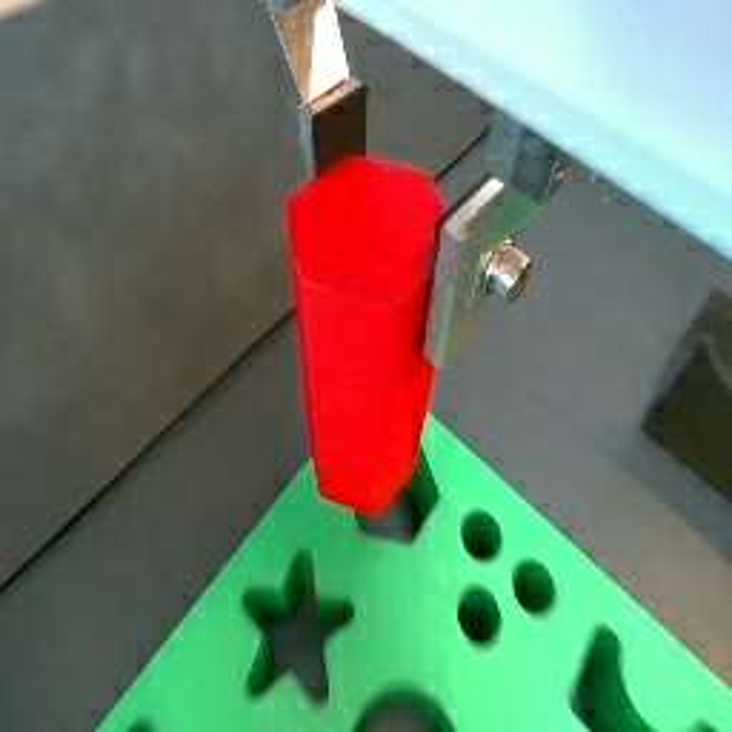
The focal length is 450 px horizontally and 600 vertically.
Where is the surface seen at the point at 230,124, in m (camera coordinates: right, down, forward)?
(-0.094, -0.135, 0.328)

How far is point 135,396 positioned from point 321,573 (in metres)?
0.164

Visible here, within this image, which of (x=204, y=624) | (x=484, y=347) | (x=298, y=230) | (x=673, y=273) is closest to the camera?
(x=298, y=230)

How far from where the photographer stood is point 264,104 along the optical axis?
34.2cm

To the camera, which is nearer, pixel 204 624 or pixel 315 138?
pixel 315 138

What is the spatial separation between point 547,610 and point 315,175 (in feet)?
0.644

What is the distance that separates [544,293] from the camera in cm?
38.8

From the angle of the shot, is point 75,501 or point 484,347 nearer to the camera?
point 75,501

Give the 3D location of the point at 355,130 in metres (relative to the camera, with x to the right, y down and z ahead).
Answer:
(0.000, -0.056, 0.139)

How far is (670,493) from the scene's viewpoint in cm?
30.3

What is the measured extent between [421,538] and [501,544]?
43 millimetres

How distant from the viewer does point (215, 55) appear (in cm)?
31.9

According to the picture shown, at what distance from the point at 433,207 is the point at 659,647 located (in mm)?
203

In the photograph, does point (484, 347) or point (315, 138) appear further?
point (484, 347)

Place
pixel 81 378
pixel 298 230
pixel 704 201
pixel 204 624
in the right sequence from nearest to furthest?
pixel 704 201 → pixel 298 230 → pixel 204 624 → pixel 81 378

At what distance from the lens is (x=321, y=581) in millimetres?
227

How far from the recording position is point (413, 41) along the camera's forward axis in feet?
0.277

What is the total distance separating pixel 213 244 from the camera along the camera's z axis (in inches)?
12.87

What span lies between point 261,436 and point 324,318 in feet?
0.700

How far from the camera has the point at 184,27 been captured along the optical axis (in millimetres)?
306

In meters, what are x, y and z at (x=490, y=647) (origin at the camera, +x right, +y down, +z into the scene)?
(0.064, 0.100, 0.213)

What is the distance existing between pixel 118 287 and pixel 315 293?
9.12 inches

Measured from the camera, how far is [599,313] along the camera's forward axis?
0.378 m
